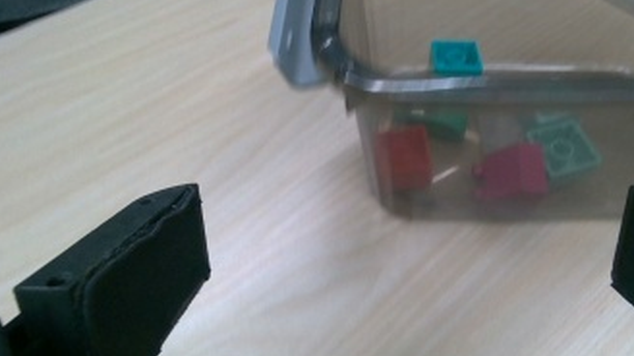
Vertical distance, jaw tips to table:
12.8cm
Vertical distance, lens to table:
22.8cm
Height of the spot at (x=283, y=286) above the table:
0.0cm
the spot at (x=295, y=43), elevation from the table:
10.6cm
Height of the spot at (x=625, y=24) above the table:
2.5cm
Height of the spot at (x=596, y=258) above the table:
0.0cm
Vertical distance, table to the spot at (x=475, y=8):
4.6cm
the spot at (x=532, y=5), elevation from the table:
4.3cm
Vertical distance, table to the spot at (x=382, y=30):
4.2cm
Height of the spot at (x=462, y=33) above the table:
3.0cm
